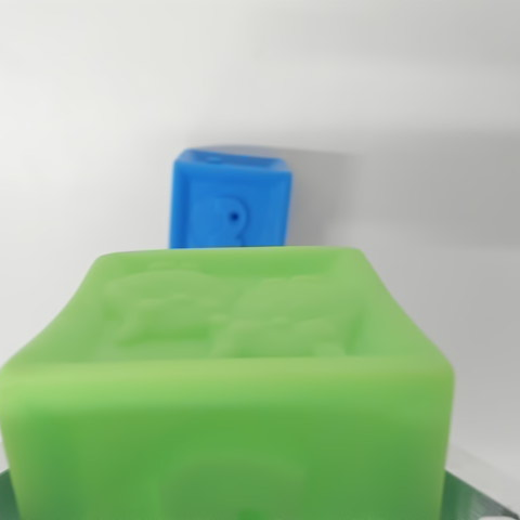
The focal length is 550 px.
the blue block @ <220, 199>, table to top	5.2 cm
